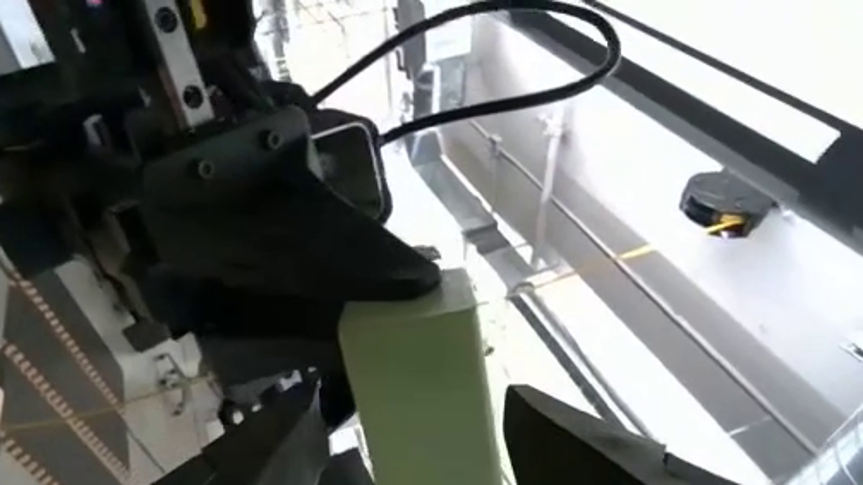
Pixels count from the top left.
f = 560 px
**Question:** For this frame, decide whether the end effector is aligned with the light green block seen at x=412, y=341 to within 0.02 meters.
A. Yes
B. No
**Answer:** A. Yes

